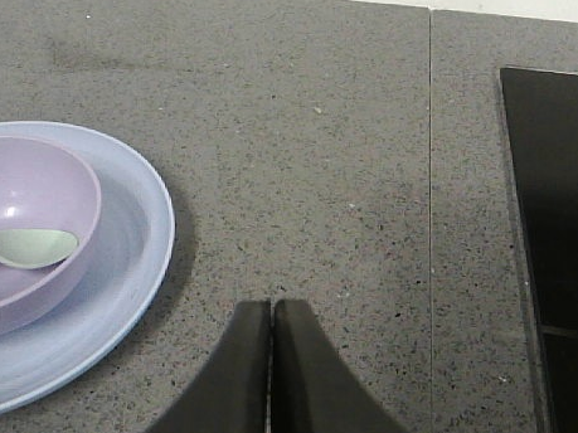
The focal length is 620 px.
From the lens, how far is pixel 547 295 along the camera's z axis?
0.39m

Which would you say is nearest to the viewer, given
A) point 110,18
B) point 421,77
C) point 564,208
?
point 564,208

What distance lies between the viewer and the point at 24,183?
1.302ft

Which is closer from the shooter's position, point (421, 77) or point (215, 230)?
point (215, 230)

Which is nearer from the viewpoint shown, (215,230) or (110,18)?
(215,230)

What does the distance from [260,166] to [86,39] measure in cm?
24.1

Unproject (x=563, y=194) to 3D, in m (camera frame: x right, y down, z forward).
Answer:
(0.194, -0.016, 0.449)

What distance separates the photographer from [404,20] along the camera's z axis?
0.62 m

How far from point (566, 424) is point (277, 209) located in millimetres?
214

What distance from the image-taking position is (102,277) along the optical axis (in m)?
0.38

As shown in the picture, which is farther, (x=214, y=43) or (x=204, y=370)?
(x=214, y=43)

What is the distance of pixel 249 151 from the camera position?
0.48m

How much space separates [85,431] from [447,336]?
0.675 feet

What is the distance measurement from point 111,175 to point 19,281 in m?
0.10

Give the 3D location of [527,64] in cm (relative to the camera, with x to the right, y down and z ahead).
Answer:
(21.6, -13.9, 57.1)

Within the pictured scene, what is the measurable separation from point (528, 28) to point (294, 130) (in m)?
0.28

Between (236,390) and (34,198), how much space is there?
35.3 cm

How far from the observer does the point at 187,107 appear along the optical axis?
51.3 centimetres

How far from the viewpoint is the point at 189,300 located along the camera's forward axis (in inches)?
14.97

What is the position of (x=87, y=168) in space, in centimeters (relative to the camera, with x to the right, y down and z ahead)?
(-11.9, -2.9, 36.7)

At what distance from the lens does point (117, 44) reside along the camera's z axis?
0.57 meters

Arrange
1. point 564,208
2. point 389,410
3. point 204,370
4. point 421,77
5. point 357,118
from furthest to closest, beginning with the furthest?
1. point 421,77
2. point 357,118
3. point 564,208
4. point 389,410
5. point 204,370

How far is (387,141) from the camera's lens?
1.610 ft
